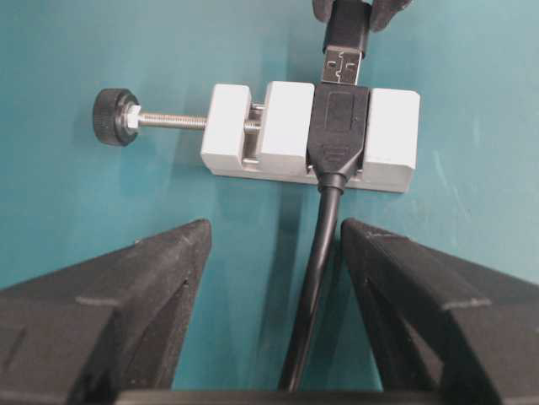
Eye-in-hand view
* **the white block @ (221,151) end-to-end length:** 1 inch
* **the dark knob @ (113,101) distance to camera:** 6 inches
